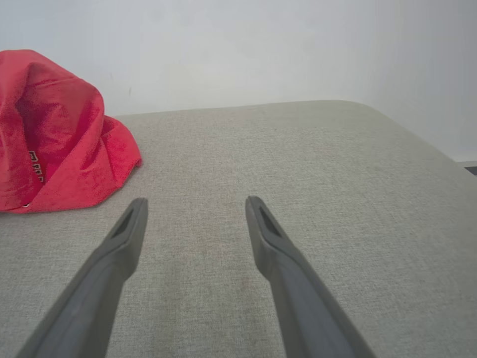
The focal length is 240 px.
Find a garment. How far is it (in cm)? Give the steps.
Position in the image: (43, 157)
Endpoints: (26, 211), (68, 72)
Size in the image = √((68 − 26)² + (211 − 72)²) = 145 px
Real size ≈ 13.3 cm
Depth = focal length × real size / size in the image = 240 × 13.3 / 145 = 22.0 cm
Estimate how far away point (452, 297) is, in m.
0.158
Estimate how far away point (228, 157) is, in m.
0.283
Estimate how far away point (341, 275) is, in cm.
17.3
